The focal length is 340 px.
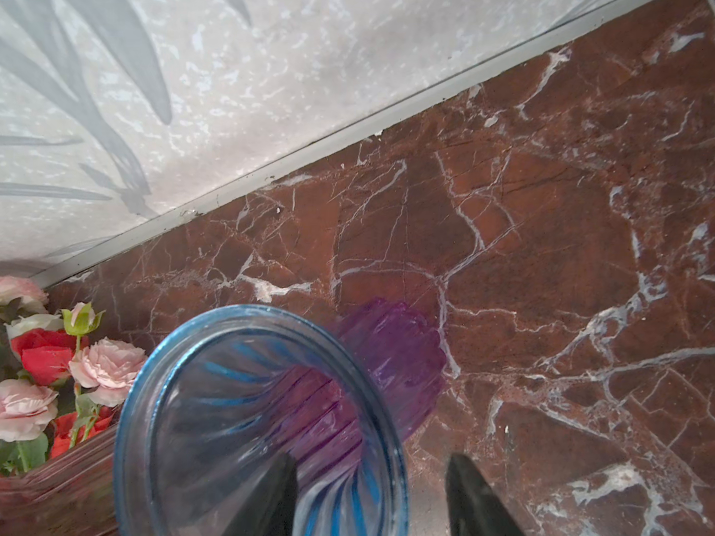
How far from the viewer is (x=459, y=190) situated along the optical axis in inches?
12.06

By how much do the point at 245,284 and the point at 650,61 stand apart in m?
0.407

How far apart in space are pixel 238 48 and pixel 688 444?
42.9cm

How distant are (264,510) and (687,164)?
35.5 cm

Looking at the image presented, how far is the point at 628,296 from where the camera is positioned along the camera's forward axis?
0.261 metres

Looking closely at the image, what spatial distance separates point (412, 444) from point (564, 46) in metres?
0.353

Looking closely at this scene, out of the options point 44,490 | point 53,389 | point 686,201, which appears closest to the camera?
point 44,490

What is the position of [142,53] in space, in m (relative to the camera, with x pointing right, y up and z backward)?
(-0.143, 0.134, -0.234)

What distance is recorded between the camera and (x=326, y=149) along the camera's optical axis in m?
0.348

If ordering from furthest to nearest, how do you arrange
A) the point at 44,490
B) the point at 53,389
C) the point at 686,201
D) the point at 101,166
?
1. the point at 53,389
2. the point at 101,166
3. the point at 686,201
4. the point at 44,490

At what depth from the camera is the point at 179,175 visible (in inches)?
14.41

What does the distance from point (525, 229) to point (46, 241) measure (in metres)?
0.533

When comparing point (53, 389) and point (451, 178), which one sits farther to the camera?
point (53, 389)

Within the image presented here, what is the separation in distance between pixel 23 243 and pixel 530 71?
0.566 meters

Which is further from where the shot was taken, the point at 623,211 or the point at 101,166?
the point at 101,166

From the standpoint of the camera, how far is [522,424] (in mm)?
276

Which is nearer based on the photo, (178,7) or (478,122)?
(178,7)

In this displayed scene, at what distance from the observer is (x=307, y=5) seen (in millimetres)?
232

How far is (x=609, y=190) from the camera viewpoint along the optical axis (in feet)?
0.888

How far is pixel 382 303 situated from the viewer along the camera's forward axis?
31.8cm

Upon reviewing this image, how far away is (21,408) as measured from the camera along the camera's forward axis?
0.335 meters

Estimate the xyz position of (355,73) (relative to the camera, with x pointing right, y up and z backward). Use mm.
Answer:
(-1, 157, -296)

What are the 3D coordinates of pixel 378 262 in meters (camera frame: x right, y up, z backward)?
(0.020, 0.005, -0.323)
